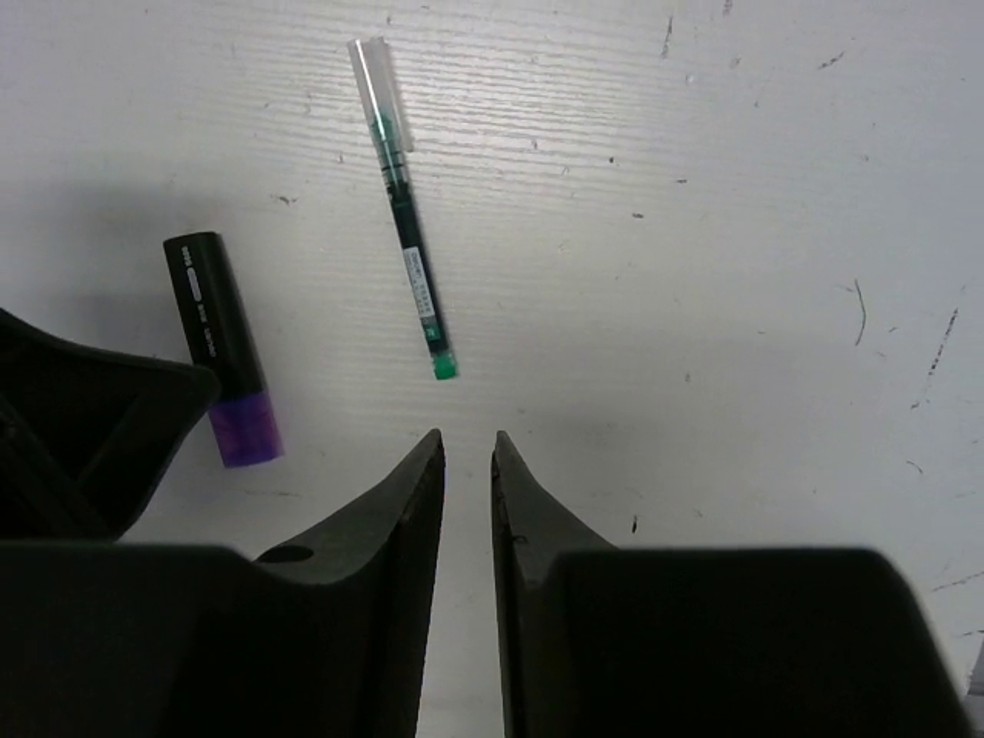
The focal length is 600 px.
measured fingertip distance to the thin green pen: 131 millimeters
